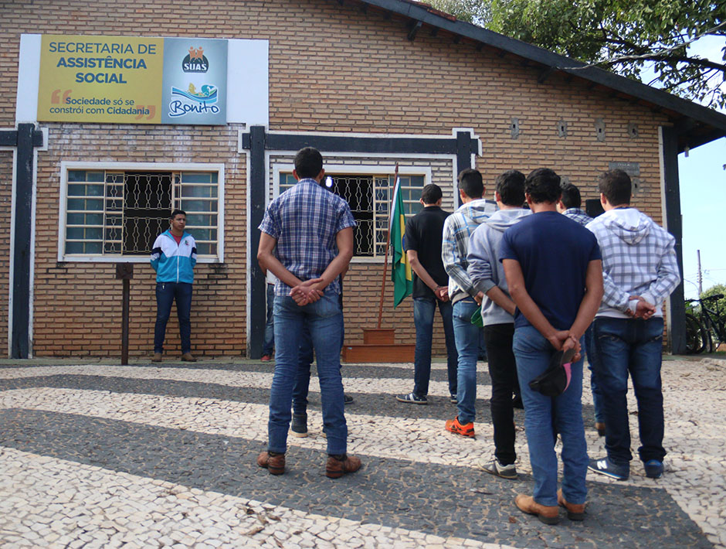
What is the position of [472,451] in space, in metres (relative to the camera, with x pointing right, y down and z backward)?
(0.74, 1.20, -4.02)

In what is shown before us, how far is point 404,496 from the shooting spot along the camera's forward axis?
10.5ft

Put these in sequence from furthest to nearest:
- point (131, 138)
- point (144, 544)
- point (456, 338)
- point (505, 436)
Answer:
1. point (131, 138)
2. point (456, 338)
3. point (505, 436)
4. point (144, 544)

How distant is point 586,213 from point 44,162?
313 inches

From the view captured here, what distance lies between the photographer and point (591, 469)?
3.66 m

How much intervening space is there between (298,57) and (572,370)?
8.04 m

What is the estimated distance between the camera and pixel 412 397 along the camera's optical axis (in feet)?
18.0

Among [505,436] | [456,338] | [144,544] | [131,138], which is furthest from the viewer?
[131,138]

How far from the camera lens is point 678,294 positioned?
9.84m

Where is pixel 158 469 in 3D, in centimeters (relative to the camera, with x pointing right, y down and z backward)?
(-123, 118, -357)

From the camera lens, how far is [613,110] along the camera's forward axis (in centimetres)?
1003

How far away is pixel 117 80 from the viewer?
30.5ft

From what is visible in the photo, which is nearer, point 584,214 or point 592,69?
point 584,214

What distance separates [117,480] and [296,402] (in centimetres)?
138

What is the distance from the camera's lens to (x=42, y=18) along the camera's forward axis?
9.33m

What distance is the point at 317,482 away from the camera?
11.2 feet

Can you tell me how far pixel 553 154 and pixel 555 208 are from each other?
7.37 m

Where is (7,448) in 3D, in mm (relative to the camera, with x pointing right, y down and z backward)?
(-2359, 1155, -3926)

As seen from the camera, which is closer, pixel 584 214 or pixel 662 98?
pixel 584 214

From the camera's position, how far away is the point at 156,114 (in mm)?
9289

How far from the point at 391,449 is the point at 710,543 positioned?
1.94 meters

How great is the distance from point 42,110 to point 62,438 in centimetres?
681
